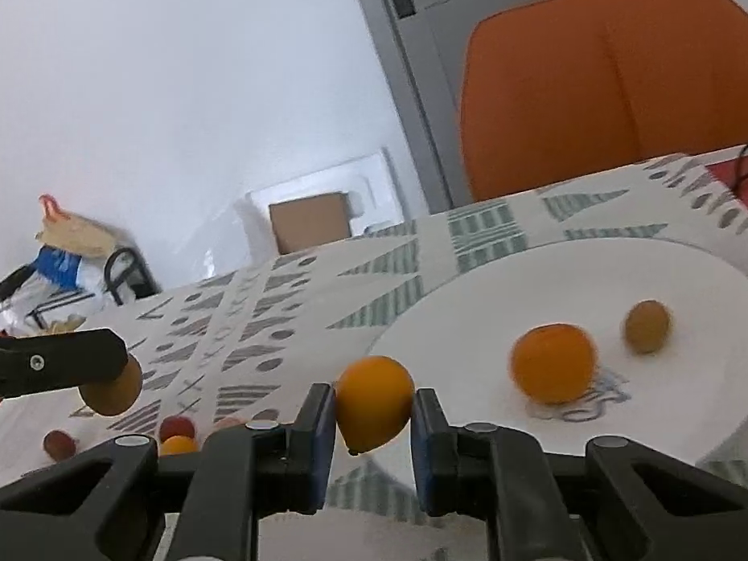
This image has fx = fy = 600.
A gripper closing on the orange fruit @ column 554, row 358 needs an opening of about 4 cm.
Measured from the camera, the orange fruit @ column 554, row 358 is 27 cm away.
